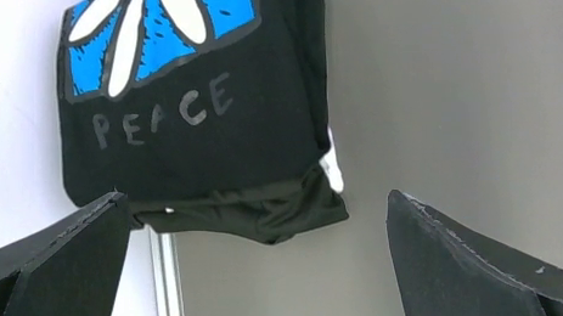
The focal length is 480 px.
gripper right or left of the black t-shirt near column 191, row 65? -> right
Assuming the black t-shirt near column 191, row 65 stays put, should the black cloth near column 266, row 214 be carried down or up in the picture to reach it? -> up
